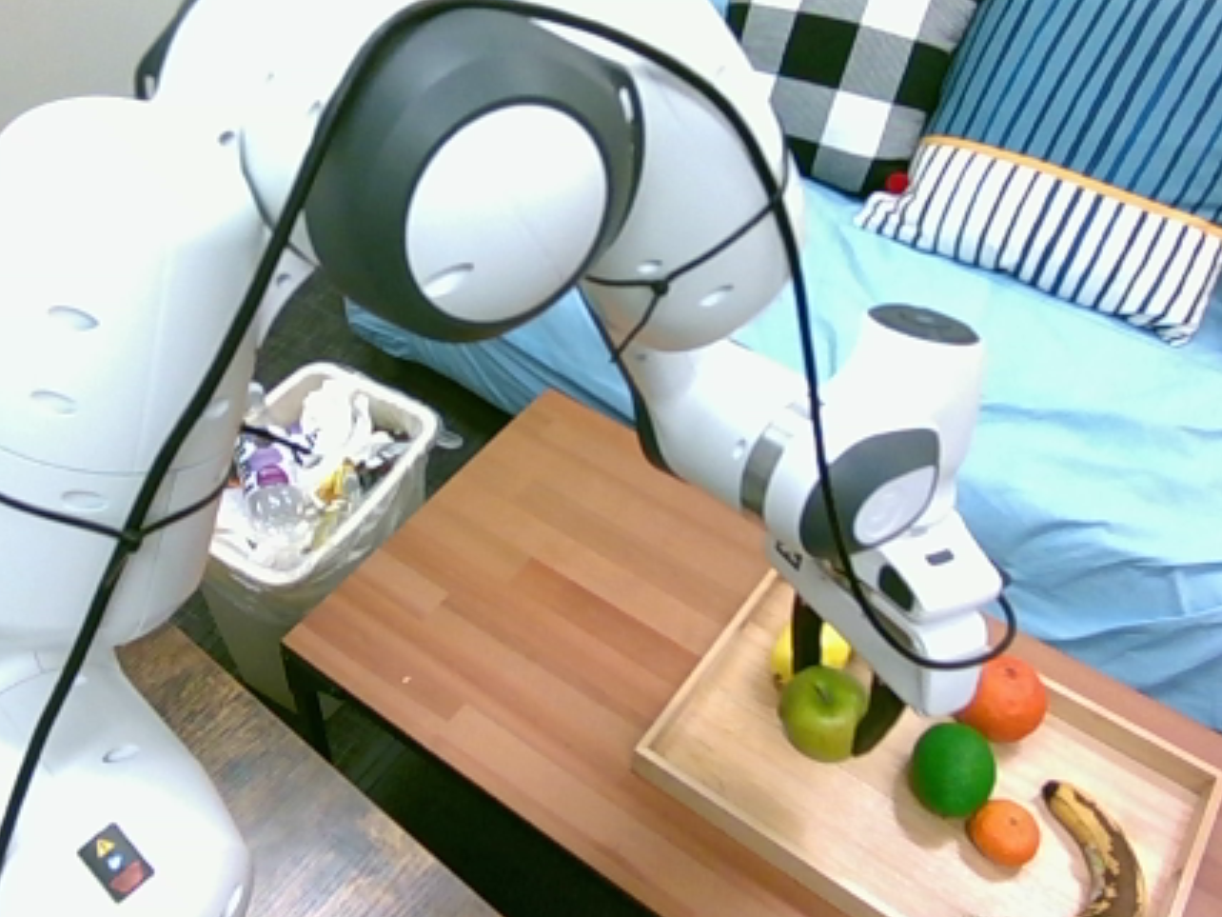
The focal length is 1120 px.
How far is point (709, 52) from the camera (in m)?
0.42
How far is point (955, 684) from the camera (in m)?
0.73
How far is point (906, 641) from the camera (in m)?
0.75
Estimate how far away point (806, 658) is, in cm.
87.9
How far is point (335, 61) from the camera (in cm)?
34.4
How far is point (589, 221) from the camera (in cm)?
36.2
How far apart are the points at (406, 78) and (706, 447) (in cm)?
41.8
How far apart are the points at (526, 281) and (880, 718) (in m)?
0.59
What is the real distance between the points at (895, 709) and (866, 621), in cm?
7.8
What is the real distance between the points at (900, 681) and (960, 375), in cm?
21.8
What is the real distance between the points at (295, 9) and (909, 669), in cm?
59.4
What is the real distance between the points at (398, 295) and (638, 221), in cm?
14.3
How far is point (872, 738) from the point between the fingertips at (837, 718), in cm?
4.9
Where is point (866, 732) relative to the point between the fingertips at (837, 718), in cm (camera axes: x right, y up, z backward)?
0.3, 0.2, 5.3
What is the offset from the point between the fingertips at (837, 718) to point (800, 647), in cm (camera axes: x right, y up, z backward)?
-2.6, 5.4, -1.0
